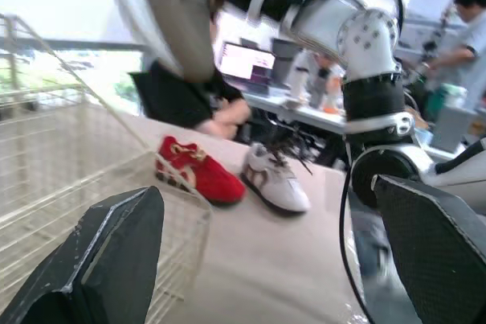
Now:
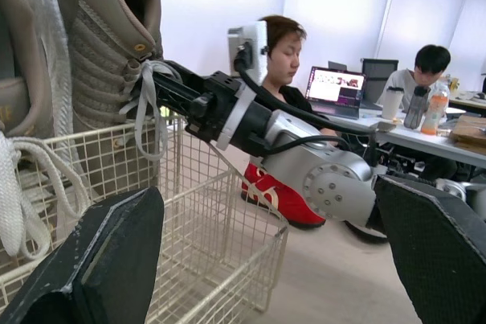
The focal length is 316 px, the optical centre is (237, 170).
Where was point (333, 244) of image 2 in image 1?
[251, 220]
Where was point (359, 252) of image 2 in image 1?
[275, 227]
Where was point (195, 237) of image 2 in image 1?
hidden
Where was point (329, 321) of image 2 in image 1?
[252, 298]
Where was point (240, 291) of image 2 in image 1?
[161, 281]
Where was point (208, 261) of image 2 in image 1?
hidden
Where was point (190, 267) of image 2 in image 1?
hidden
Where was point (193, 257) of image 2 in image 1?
hidden
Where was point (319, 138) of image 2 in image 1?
moved
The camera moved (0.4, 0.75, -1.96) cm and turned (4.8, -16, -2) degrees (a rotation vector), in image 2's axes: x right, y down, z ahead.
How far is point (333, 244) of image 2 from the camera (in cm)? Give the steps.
In image 1: (251, 220)
Lens distortion: small
With the camera's turn undone = (251, 220) rotated by (-4.8, 16, 2) degrees = (342, 253)
Parallax in x = 342 − 333 = 9 px, too small to triangulate
Depth ≈ 42.6 cm
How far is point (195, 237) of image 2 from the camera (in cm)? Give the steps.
In image 1: hidden, so can't triangulate
Depth ≈ 39.5 cm
